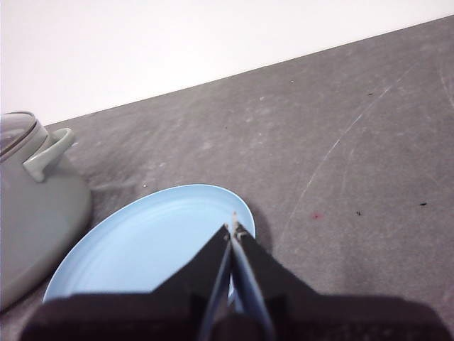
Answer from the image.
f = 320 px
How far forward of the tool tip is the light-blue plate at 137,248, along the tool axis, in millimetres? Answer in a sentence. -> Moving straight along its axis, the tool tip reaches the level of the light-blue plate at 137,248 after 164 mm.
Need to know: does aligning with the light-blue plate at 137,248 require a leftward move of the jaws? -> yes
